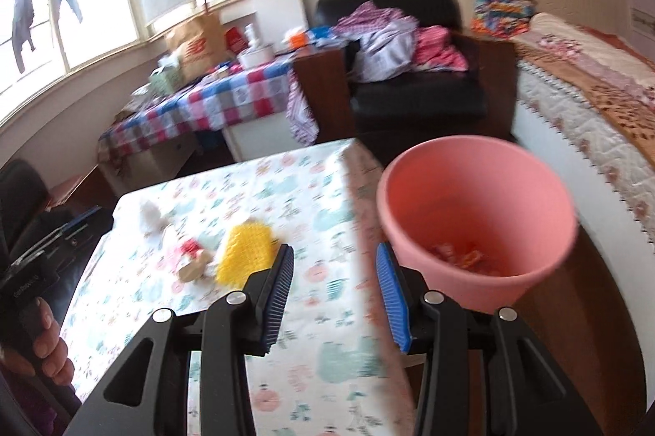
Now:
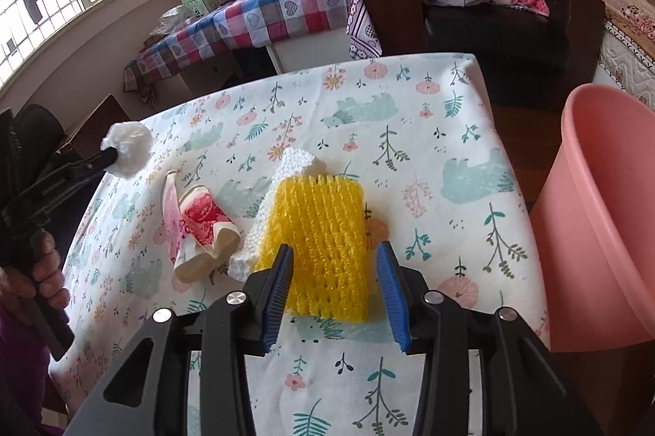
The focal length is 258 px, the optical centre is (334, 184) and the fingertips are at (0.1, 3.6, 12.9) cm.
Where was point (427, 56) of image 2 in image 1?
[320, 146]
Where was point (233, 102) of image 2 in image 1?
[201, 184]
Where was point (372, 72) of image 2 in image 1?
[285, 162]
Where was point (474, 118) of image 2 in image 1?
[340, 183]
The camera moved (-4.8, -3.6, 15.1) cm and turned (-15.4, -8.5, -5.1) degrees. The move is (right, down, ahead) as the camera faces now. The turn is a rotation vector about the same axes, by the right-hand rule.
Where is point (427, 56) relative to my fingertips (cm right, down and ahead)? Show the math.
Match in image 1: (320, 146)
Lens distortion: too large to triangulate
Depth by eye ~ 23.0 cm
Right of the camera ~ 9.7 cm
Down from the camera ~ -13.2 cm
From the fingertips = (right, down, depth) - fingertips = (9.7, -13.2, 23.0) - (0.1, 3.6, 12.9) = (9.6, -16.8, 10.1) cm
Is that point where the fingertips would close? no
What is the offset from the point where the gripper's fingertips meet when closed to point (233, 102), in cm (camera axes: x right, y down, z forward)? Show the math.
Match in image 1: (201, 184)
Lens distortion: too large to triangulate
Depth by eye ~ 27.7 cm
Right of the camera ~ -11.9 cm
Down from the camera ~ -9.7 cm
From the fingertips = (right, down, depth) - fingertips = (-11.9, -9.7, 27.7) - (0.1, 3.6, 12.9) = (-12.0, -13.3, 14.8) cm
Is that point where the fingertips would close? no
